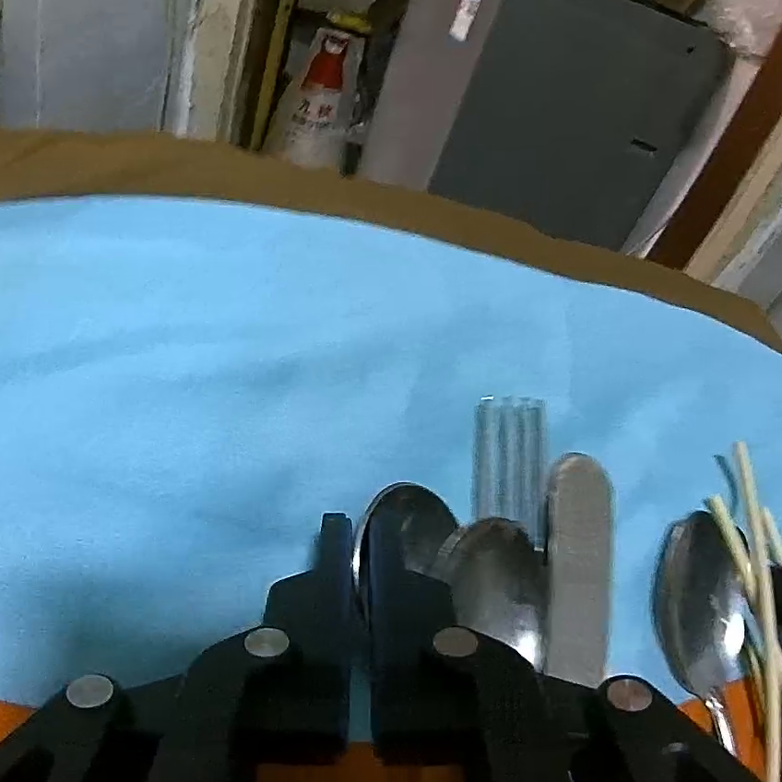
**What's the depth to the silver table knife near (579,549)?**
The depth of the silver table knife near (579,549) is 145 millimeters.

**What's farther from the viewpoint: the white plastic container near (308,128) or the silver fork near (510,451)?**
Of the white plastic container near (308,128) and the silver fork near (510,451), the more remote from the camera is the white plastic container.

